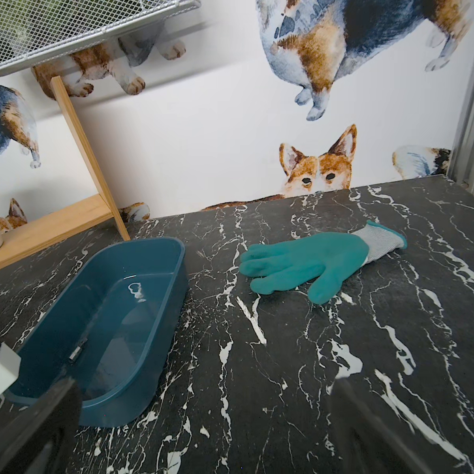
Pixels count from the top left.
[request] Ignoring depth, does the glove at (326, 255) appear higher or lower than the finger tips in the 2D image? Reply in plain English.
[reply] In the 2D image, the glove at (326, 255) appears higher than the finger tips.
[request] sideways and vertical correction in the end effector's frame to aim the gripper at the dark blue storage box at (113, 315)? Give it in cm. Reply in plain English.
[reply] To line the gripper up with the dark blue storage box at (113, 315) in its own frame, it should move 14.4 cm to the left and 18.8 cm down.
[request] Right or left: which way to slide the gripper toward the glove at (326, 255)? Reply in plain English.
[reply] Compared with the jaws, the glove at (326, 255) is off to the right.
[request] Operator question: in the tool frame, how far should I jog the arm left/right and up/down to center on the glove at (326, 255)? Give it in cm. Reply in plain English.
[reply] In the end effector's frame, pointing the fingers straight at the glove at (326, 255) calls for a shift of 16.5 cm to the right and 9.5 cm down.
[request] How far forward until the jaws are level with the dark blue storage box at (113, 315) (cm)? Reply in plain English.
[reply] Along the tool axis, the dark blue storage box at (113, 315) sits beyond the tool tip by 25.1 cm.
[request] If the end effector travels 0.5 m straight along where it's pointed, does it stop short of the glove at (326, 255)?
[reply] No.
